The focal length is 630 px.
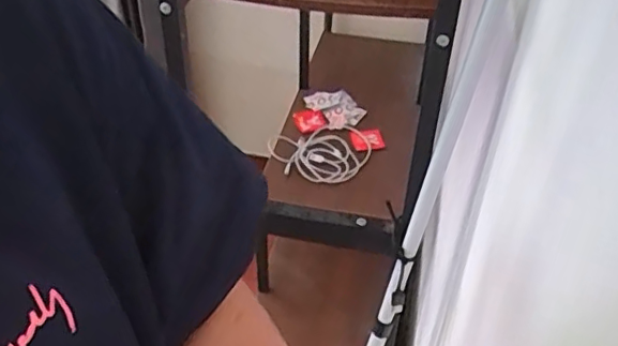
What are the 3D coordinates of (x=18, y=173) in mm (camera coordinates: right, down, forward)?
(-111, 0, 239)

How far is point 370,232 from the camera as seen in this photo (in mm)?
761

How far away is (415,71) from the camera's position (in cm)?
149.2

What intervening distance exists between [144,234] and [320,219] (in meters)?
0.48

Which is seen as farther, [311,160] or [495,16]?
[311,160]

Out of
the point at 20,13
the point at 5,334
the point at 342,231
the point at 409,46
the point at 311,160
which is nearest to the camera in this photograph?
the point at 5,334

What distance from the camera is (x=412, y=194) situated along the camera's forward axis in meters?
0.76

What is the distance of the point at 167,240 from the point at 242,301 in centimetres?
10.5

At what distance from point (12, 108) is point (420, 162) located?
0.55 meters

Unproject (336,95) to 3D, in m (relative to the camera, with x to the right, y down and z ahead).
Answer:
(0.062, -0.172, 1.399)

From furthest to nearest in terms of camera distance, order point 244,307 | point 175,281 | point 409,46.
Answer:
1. point 409,46
2. point 244,307
3. point 175,281

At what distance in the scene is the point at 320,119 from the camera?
4.427 ft

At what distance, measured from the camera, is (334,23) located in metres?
1.62

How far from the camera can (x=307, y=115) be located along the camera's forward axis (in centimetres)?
136.9

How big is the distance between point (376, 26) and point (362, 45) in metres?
0.13

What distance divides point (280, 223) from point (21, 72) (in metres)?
0.55

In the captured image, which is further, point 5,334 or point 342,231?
point 342,231

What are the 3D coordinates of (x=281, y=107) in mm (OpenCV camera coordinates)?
(-79, -186, 1785)

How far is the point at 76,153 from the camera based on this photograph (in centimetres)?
26.5

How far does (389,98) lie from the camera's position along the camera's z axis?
1479mm

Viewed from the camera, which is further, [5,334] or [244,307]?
[244,307]

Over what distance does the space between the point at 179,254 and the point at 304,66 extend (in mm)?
1177

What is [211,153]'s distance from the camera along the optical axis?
390 millimetres
